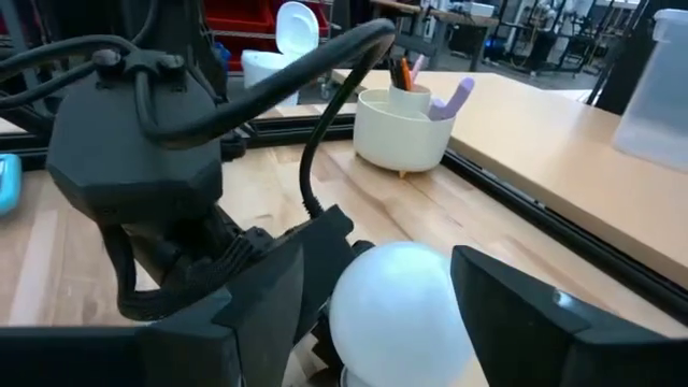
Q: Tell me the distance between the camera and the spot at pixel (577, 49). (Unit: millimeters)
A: 4148
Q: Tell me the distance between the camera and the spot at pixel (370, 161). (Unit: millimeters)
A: 498
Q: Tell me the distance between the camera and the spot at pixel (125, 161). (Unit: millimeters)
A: 123
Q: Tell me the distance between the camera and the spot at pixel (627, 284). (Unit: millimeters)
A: 353
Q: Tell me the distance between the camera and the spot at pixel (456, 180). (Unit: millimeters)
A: 507
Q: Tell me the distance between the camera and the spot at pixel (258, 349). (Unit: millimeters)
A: 65
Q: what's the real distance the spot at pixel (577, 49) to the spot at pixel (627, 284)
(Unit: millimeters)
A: 4920
